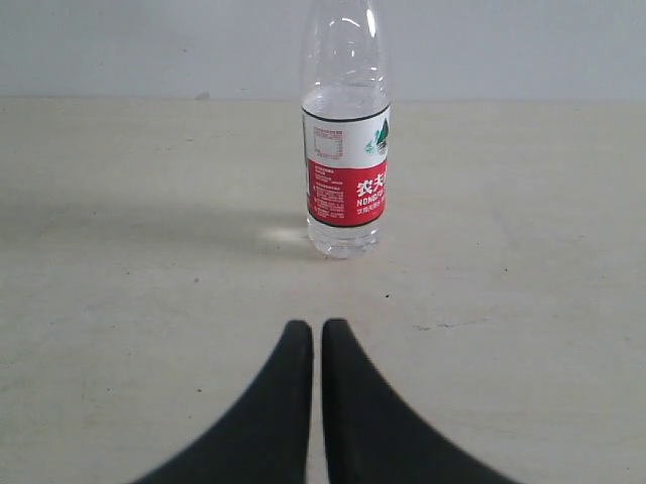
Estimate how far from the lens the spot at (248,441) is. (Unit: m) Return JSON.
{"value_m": 0.069}

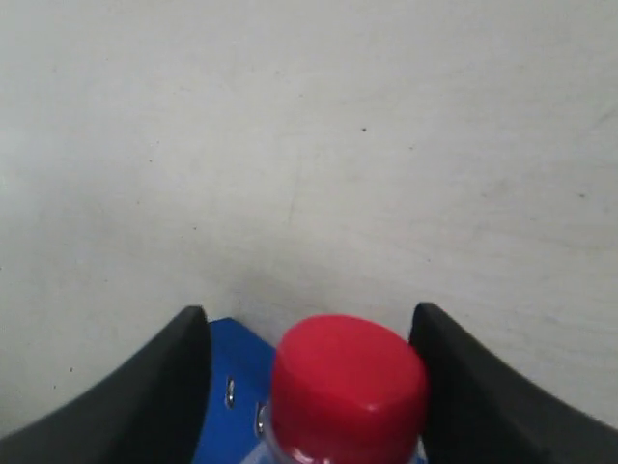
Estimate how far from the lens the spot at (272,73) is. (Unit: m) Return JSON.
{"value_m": 0.209}

